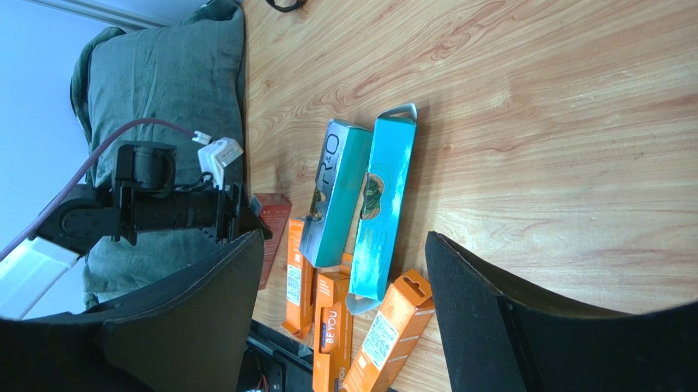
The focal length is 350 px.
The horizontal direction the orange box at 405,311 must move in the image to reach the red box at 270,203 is left.
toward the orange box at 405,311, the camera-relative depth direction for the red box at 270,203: closer
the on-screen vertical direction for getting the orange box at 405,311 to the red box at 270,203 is up
